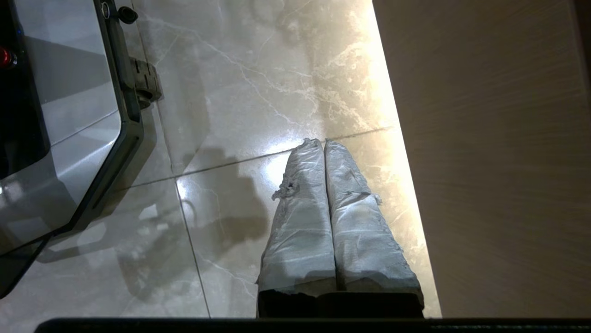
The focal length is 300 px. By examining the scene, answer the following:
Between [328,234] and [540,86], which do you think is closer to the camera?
[328,234]

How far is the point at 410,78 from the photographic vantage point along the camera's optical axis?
41.4cm

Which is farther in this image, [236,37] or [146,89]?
[236,37]

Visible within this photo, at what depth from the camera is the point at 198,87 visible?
62.9 centimetres

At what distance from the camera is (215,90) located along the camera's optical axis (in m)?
0.634

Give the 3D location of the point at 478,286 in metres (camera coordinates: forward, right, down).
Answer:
(0.376, 0.230, 0.151)

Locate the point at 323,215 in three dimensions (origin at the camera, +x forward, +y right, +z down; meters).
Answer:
(0.085, 0.007, 0.014)

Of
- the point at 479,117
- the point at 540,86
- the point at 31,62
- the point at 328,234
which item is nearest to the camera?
the point at 328,234

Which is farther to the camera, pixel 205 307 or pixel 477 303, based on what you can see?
pixel 205 307

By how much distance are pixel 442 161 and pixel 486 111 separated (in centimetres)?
10.1

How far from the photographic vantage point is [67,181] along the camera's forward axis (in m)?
0.376

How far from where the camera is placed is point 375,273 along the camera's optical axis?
0.238 ft

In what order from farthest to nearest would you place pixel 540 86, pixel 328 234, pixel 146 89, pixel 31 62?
pixel 146 89, pixel 31 62, pixel 540 86, pixel 328 234

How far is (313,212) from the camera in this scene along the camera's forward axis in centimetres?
8.6

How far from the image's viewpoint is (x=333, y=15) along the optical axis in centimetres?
66.7

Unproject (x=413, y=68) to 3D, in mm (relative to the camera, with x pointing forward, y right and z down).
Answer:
(401, 157, -134)

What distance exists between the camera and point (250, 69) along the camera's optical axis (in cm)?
64.4

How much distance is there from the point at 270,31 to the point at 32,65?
426mm

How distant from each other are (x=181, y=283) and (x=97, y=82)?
17.11 inches

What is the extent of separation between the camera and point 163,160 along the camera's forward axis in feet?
2.040

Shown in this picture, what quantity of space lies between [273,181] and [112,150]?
33.4cm

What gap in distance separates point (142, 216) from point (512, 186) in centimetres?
63.1

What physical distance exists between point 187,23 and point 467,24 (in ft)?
1.777
